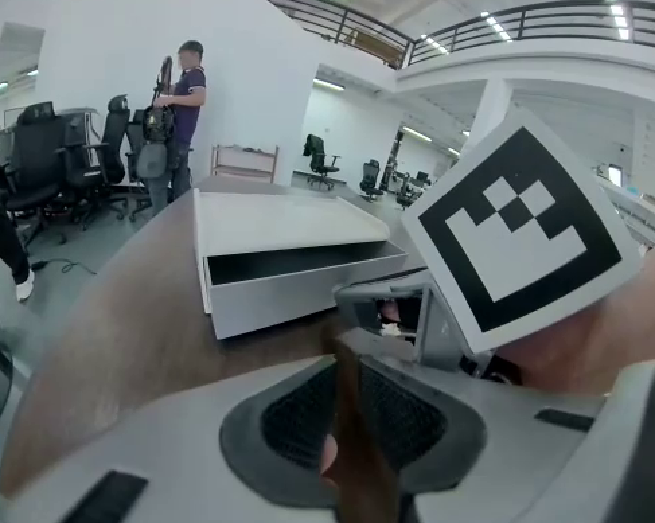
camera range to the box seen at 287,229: 0.22 meters
